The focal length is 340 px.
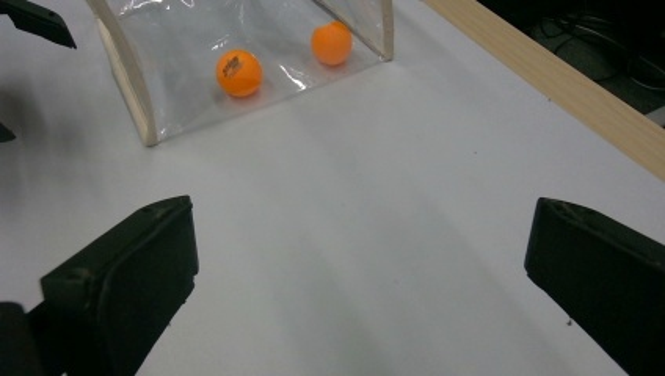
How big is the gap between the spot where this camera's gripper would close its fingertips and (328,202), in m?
0.143

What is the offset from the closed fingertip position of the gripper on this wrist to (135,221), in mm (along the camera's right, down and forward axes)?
(-50, 1, -40)

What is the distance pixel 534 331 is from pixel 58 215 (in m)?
0.330

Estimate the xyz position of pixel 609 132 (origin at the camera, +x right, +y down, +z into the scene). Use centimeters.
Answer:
(27.3, -5.4, 33.2)

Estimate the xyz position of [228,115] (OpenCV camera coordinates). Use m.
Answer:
(-0.091, -0.064, 0.300)

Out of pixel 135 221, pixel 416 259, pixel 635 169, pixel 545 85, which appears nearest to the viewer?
pixel 135 221

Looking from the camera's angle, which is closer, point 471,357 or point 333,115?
point 471,357

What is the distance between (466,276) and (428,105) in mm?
161

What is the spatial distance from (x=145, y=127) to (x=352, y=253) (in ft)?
0.656

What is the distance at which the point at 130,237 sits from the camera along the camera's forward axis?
0.065m

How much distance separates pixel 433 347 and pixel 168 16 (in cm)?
40.9

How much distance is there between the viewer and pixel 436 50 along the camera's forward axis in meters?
0.363

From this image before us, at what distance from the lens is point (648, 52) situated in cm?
139.5

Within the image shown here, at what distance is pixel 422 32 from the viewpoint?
0.381m

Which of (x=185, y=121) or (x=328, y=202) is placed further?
(x=185, y=121)

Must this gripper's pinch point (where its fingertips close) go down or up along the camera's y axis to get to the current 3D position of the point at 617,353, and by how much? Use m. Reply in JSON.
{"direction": "down", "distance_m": 0.027}

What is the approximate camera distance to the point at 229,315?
209mm

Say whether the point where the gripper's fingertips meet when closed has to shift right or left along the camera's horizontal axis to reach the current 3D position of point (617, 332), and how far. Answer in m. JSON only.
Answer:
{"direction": "right", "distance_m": 0.048}

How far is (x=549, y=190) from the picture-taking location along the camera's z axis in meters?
0.267

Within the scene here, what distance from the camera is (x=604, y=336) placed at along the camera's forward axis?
7.0cm

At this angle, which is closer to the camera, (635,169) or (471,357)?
(471,357)

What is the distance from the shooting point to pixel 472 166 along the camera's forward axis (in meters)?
0.278

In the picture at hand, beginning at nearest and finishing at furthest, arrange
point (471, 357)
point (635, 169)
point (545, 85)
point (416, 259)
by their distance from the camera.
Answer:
point (471, 357) → point (416, 259) → point (635, 169) → point (545, 85)

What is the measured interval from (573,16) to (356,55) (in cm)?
170.6

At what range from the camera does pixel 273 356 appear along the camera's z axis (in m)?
0.198

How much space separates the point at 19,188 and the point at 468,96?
1.249 feet

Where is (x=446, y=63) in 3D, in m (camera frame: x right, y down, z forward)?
(0.118, -0.128, 0.351)
